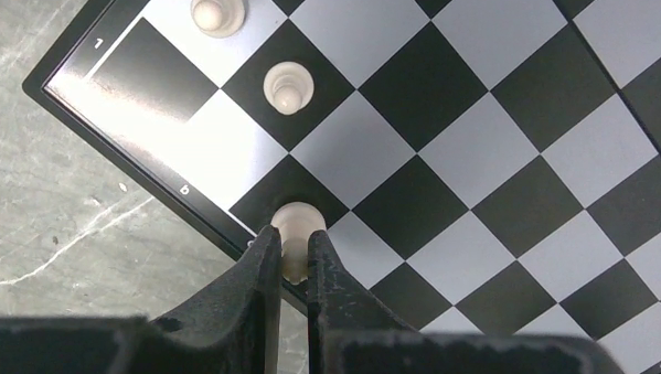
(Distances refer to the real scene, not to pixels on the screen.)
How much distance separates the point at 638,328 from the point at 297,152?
169mm

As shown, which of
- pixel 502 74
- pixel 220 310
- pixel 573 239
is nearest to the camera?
pixel 220 310

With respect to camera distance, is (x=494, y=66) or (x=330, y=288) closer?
(x=330, y=288)

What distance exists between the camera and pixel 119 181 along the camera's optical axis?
18.3 cm

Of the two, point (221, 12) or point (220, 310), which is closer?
point (220, 310)

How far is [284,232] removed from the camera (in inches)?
6.29

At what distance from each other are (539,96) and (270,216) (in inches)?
4.01

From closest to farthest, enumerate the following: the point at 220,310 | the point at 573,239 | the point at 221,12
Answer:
1. the point at 220,310
2. the point at 221,12
3. the point at 573,239

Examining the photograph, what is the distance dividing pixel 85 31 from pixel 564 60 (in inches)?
6.05

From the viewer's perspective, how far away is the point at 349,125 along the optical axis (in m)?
0.162

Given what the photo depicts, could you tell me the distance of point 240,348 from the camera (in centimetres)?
6.4

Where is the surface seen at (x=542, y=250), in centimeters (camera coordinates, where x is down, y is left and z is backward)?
(2.5, -8.3, -18.9)

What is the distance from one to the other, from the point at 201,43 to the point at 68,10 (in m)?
0.050

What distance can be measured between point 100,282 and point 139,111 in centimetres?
8.8

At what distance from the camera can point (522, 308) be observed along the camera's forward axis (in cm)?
20.0

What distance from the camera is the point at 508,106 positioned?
16.3 centimetres

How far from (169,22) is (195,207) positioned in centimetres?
6.4

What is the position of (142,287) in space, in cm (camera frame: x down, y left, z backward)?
(4.3, 8.1, -20.4)

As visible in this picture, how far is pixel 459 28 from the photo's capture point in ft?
0.494

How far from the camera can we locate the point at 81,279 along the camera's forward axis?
7.88 inches

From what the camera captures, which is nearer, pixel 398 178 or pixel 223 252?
pixel 398 178

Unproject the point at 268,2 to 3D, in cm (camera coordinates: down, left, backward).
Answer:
(-5.6, 1.9, -14.4)

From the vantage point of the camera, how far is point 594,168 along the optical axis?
0.175m
